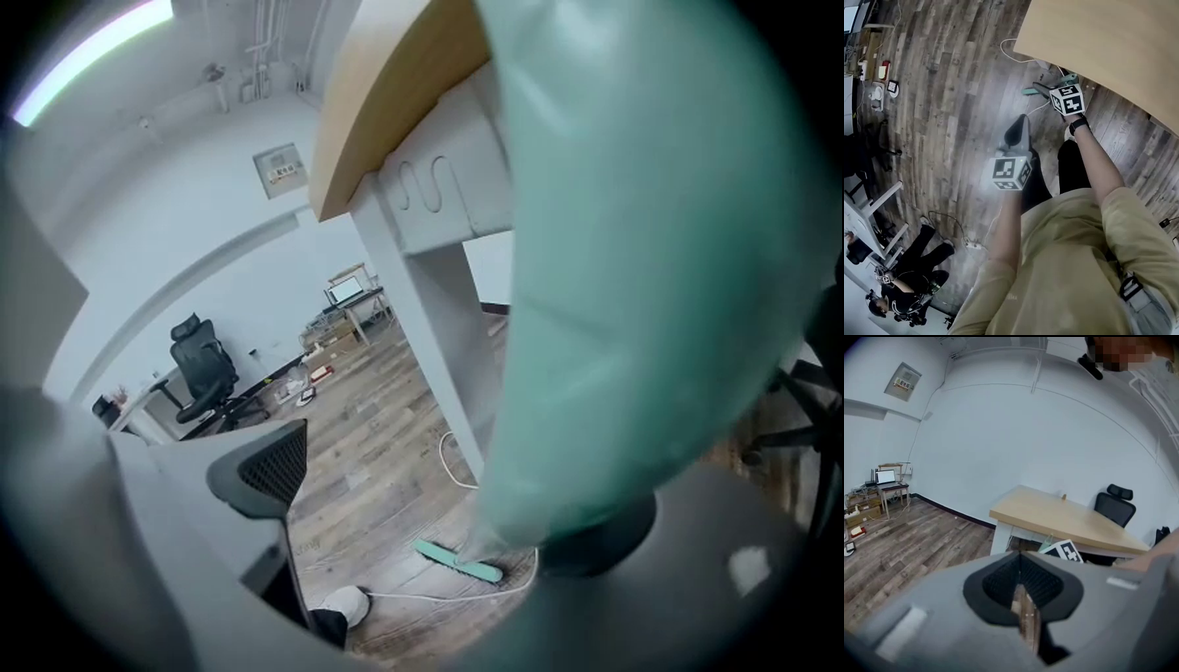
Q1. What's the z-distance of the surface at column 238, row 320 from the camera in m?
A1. 1.55

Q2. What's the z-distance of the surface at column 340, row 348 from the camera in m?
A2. 1.77

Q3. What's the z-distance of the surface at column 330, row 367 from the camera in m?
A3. 1.55

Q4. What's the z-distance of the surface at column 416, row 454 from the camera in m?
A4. 0.67

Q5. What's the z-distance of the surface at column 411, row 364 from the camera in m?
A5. 1.20

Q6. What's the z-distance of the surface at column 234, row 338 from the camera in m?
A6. 1.55

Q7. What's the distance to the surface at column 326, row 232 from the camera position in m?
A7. 1.81

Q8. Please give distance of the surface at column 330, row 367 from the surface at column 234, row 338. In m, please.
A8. 1.09

